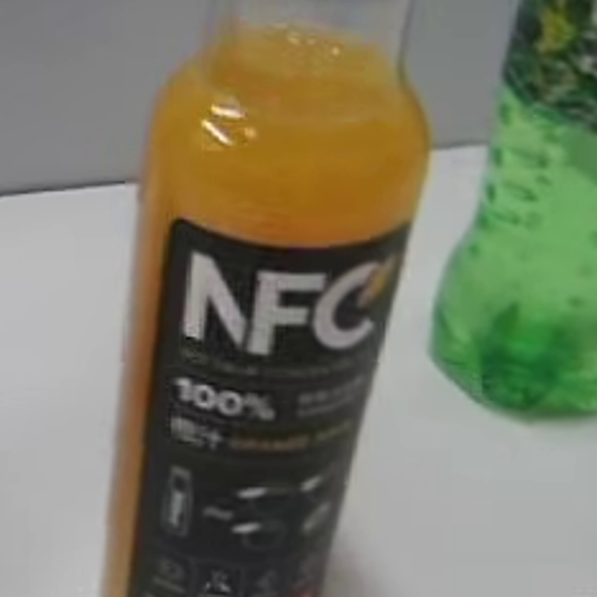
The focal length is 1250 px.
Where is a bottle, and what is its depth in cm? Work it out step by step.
Position in the image: (289, 136)
Edges: (140, 211), (398, 262)
Size in the image = √((398 - 140)² + (262 - 211)²) = 263 px
Actual size ≈ 4.8 cm
Depth = focal length × actual size / size in the image = 1250 × 4.8 / 263 = 22.8 cm
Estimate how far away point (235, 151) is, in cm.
21.1
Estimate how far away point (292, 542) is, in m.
0.259
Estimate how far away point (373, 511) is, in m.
0.332
